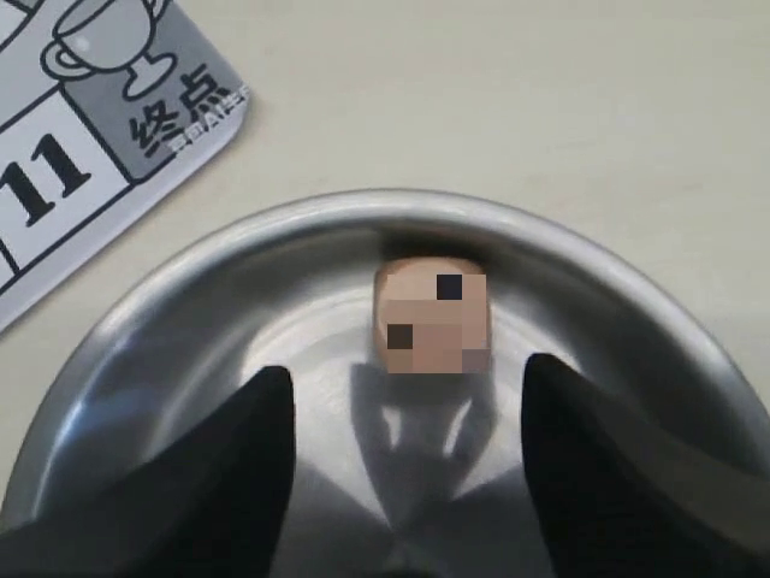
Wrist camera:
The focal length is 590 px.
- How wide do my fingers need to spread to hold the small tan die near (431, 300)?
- 3cm
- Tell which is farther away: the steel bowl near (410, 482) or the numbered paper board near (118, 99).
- The numbered paper board
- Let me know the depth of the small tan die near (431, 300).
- 15cm
